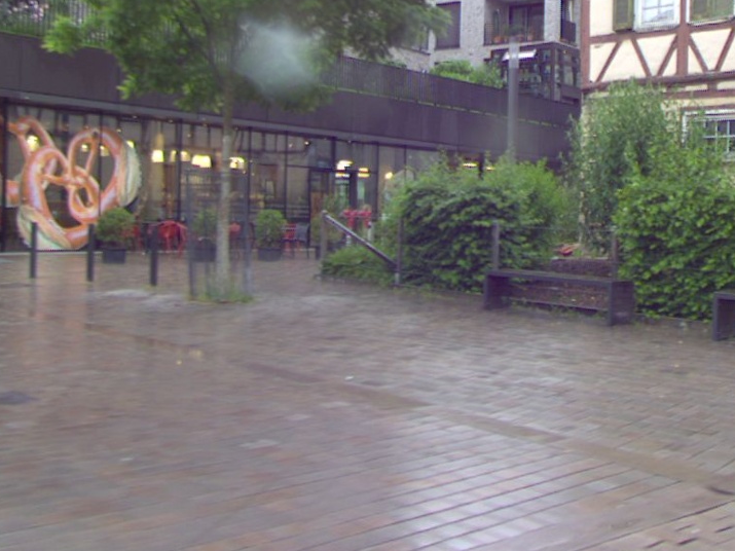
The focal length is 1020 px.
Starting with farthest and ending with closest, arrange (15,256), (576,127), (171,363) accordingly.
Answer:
(15,256)
(576,127)
(171,363)

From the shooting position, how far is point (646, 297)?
1229 cm

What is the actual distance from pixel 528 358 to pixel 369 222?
9630 millimetres

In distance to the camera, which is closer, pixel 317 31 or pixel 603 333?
pixel 603 333

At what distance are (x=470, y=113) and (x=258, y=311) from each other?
2414 centimetres

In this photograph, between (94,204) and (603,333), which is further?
(94,204)

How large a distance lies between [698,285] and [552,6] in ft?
131

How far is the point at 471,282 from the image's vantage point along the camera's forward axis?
14.8 m

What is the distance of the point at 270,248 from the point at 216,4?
12092 millimetres

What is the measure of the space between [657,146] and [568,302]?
87.9 inches

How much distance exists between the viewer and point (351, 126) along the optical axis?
30639 millimetres

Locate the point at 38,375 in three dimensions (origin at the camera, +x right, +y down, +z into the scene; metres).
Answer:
(-2.58, 0.75, 8.22)

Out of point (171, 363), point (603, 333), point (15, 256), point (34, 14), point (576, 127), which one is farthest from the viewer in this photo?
point (34, 14)

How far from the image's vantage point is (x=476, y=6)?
5212 cm

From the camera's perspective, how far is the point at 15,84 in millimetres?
22241

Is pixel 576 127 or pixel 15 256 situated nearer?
pixel 576 127

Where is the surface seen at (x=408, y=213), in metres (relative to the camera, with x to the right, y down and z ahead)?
(0.65, -0.92, 15.73)

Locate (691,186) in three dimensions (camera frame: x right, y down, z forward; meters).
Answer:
(3.91, -1.02, 12.09)

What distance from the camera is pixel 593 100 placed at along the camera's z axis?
54.9 ft

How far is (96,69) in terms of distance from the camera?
23.7 meters

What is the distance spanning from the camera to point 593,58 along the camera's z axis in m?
19.9

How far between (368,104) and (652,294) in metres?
19.8

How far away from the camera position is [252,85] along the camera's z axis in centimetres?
1518
